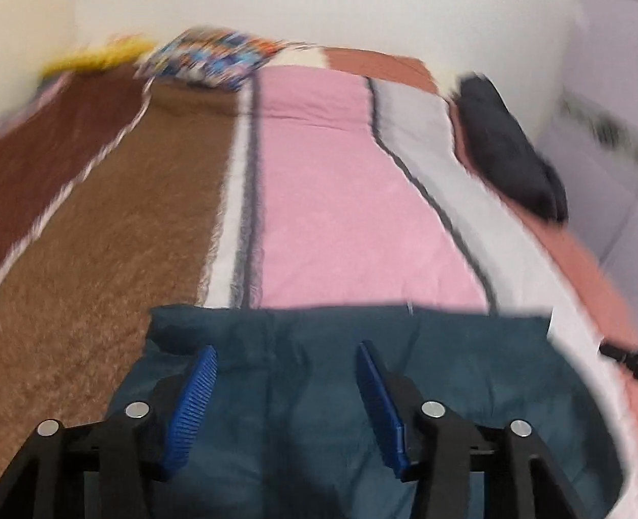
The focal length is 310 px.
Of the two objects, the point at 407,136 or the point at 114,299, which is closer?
the point at 114,299

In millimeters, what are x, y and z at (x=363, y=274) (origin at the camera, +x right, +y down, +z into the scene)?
(55, 19, 393)

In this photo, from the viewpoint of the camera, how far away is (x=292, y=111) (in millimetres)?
836

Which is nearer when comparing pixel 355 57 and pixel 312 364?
pixel 312 364

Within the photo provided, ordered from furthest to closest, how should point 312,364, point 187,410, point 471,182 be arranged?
point 471,182 → point 312,364 → point 187,410

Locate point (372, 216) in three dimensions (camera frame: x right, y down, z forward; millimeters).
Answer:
(88, -69, 510)

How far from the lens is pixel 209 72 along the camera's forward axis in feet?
2.48

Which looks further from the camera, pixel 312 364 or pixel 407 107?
pixel 407 107

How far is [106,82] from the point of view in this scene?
0.67 metres

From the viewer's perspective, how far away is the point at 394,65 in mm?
1050

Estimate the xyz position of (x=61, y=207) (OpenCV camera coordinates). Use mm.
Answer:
(-370, -83, 348)

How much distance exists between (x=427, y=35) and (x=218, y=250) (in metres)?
1.34

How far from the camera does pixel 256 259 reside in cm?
36.4

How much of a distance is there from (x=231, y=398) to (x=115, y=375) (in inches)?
4.70

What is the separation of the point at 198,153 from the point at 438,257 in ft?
1.53

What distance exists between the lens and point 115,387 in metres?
0.21

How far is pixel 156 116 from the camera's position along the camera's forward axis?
69.0cm

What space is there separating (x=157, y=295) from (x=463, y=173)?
89.2cm

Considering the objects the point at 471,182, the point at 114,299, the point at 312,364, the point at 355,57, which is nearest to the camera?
the point at 312,364

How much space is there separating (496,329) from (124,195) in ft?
1.67

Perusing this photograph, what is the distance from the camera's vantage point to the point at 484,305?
1.355ft

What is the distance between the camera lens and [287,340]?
222mm

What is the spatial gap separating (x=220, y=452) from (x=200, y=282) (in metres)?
0.20
